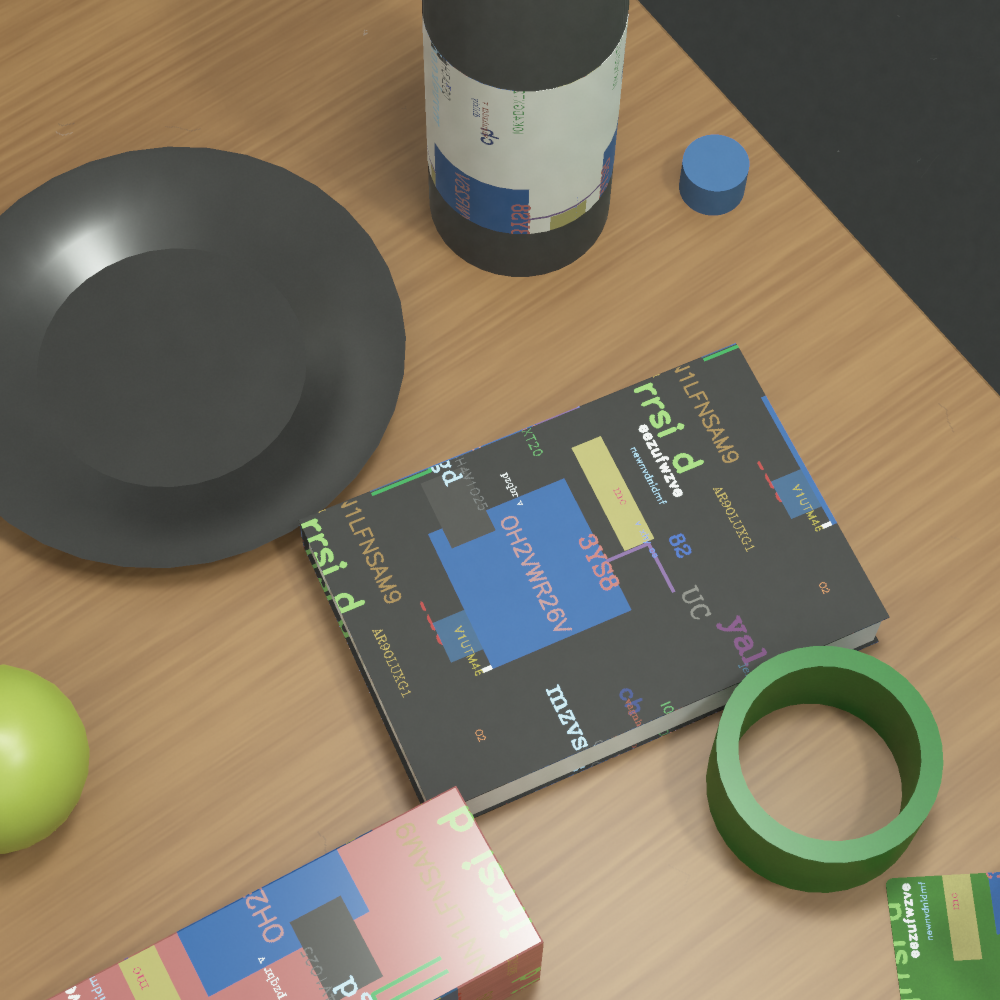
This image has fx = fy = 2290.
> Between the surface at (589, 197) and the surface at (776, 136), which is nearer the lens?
Pretty sure it's the surface at (589, 197).
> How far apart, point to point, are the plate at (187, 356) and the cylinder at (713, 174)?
Looks like 26.5 centimetres.
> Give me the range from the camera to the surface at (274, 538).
The surface at (274, 538) sits about 101.9 centimetres away.
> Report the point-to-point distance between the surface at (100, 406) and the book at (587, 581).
Around 24.5 centimetres.
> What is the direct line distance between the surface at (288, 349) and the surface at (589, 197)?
I'd say 15.8 centimetres.
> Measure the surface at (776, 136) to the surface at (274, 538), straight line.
Estimated: 129.4 centimetres.
